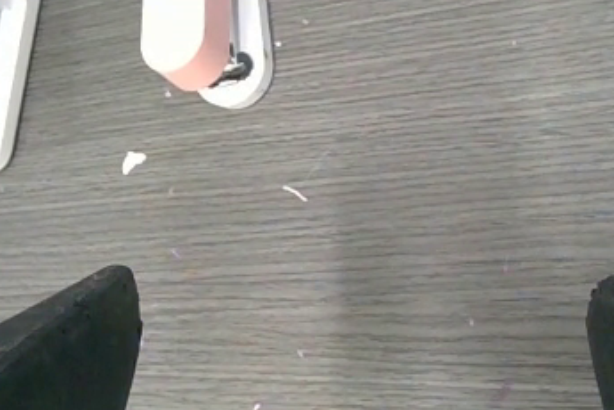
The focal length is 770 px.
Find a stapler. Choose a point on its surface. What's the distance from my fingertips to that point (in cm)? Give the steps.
Where the fingertips would meet: at (361, 294), depth ~ 14.9 cm
Stapler: at (205, 16), depth ~ 22.3 cm
Ahead = object depth - fingertip depth = 22.3 - 14.9 = 7.4 cm
Right of the fingertips ~ -4.7 cm
Down from the fingertips ~ -7.1 cm
Total distance = sqrt(ahead**2 + right**2 + down**2) = sqrt(7.4**2 + (-4.7)**2 + (-7.1)**2) = 11.3 cm
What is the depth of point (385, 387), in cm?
23.6
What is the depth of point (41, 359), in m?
0.106
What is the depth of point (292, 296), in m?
0.248
